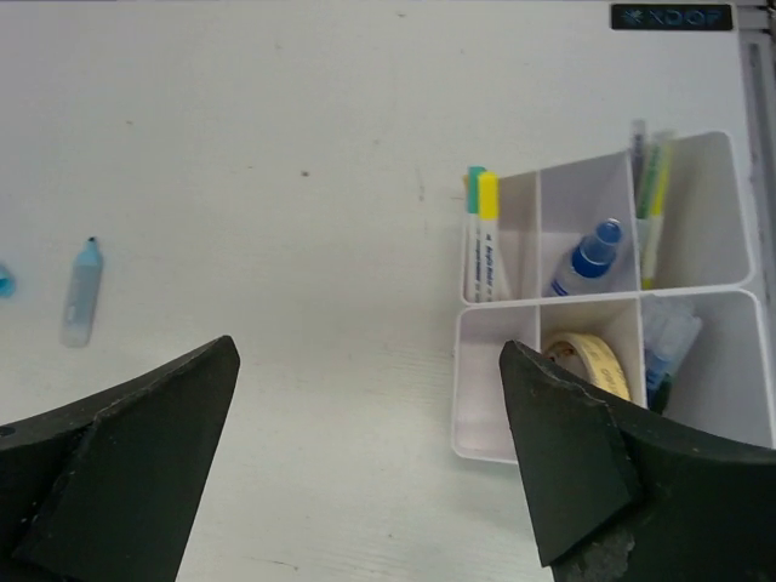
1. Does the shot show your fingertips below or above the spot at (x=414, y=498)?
Above
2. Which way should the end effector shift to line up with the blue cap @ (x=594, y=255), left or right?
right
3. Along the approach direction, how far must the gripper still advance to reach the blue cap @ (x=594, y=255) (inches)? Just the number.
4.2
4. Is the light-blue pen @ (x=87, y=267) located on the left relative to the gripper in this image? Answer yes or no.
Yes
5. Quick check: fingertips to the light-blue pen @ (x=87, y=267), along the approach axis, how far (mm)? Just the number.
210
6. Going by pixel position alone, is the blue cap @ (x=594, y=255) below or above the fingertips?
Above
